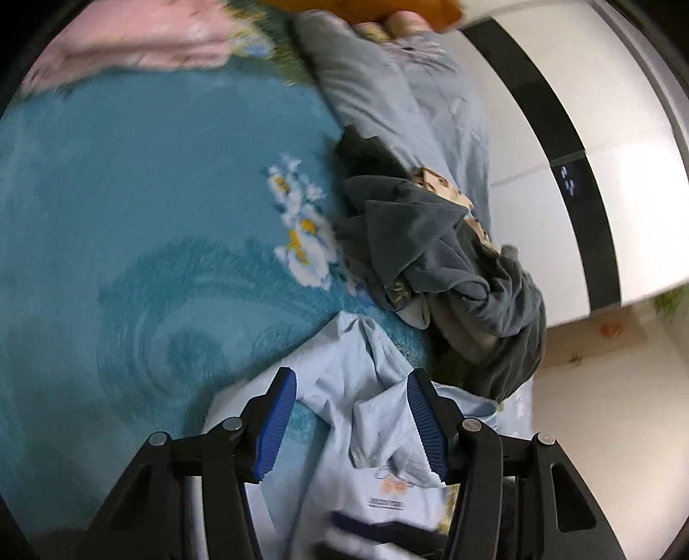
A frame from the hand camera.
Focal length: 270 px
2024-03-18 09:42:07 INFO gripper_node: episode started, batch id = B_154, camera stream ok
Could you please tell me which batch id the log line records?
B_154
Distance, the teal blanket near (151, 207) to the light blue shirt near (379, 435)? Report lengths in centimeters.
Straight line: 33.7 cm.
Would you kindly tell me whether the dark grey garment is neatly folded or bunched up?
The dark grey garment is bunched up in a loose heap.
What's the camera depth reading for the dark grey garment near (452, 267)? Report lengths in centimeters.
The depth is 30.2 cm.
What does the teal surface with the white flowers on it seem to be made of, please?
It seems to be made of a soft, plush fabric.
The teal blanket near (151, 207) and the light blue shirt near (379, 435): which of them is farther from the lens?
The light blue shirt is the more distant one.
Range to the grey-blue garment near (409, 95)? Report lengths in centimeters.
45.4 cm, roughly.
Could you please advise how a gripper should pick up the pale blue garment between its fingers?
Pinch a raised fold of the fabric gently and lift it slowly so it doesn't snag or drag other items along.
